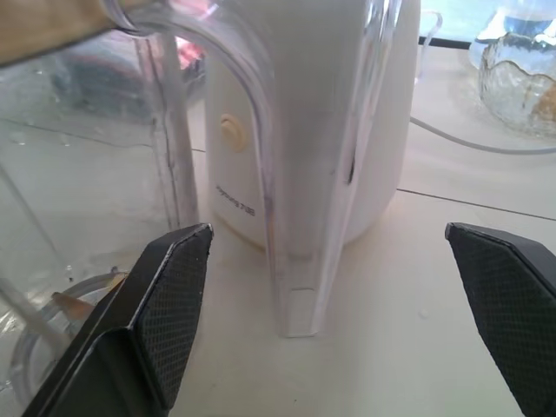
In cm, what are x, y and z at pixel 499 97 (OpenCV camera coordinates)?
(23.2, -11.4, 35.0)

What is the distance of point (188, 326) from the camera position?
0.076 meters

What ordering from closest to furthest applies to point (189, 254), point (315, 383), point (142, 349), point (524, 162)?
point (142, 349), point (189, 254), point (315, 383), point (524, 162)

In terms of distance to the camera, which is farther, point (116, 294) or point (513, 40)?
point (513, 40)

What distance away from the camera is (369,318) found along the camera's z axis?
0.578 feet

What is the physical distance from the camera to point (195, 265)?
84 millimetres

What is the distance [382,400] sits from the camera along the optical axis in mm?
146

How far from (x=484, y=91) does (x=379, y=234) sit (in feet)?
0.820

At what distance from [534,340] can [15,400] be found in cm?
18.0

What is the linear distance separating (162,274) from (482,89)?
412mm

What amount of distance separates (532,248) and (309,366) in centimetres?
11.3

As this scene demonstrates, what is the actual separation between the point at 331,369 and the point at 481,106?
353 mm

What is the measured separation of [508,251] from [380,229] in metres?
0.159

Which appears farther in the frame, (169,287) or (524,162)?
(524,162)

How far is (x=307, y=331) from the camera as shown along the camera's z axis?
169mm

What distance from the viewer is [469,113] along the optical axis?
36.3cm

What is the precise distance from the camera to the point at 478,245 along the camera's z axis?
0.084 metres

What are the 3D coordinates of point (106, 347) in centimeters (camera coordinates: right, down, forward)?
(-2.7, 2.3, 5.5)

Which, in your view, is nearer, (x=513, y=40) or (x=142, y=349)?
(x=142, y=349)

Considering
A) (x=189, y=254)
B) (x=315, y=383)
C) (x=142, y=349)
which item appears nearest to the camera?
(x=142, y=349)

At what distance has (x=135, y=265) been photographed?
7.0 cm

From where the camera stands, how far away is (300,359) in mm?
159

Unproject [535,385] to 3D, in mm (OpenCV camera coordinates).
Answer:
(49, 33, 64)
